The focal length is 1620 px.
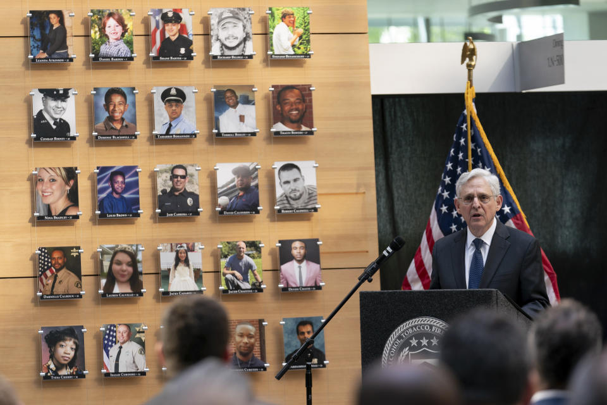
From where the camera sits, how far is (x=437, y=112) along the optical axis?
13266 millimetres

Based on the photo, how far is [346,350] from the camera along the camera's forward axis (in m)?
11.0

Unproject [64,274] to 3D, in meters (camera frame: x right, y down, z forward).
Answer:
(-1.57, 0.48, 10.70)

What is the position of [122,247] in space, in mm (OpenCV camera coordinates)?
(-1201, 300, 10766)

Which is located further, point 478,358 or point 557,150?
point 557,150

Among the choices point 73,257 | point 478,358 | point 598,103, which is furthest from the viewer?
point 598,103

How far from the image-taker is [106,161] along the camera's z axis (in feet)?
35.8

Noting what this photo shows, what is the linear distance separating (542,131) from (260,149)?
329 cm

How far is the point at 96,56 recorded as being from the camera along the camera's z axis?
1091 centimetres

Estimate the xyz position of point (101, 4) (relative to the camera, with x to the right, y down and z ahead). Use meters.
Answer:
(-1.37, -1.34, 11.05)

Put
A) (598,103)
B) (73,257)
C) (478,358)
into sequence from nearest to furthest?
1. (478,358)
2. (73,257)
3. (598,103)

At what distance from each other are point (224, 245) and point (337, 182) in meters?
0.92

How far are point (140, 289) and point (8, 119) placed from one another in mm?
1443

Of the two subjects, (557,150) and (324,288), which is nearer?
(324,288)

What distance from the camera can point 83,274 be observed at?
10805mm

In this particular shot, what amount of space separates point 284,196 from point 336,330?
0.97 metres

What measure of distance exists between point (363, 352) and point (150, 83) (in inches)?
170

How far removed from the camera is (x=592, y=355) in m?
3.21

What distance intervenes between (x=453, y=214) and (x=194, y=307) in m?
7.45

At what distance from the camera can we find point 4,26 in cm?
1089

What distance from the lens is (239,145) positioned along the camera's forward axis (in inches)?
436

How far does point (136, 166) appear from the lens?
10891mm

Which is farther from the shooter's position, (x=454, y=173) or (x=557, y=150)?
(x=557, y=150)
